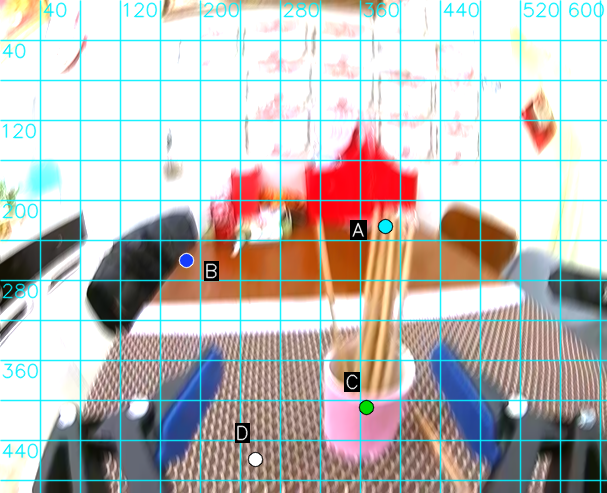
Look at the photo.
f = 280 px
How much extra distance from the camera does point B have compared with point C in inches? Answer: 21.3 in
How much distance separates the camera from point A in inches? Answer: 10.7 in
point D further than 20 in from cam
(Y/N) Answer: N
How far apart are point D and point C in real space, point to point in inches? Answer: 5.5 in
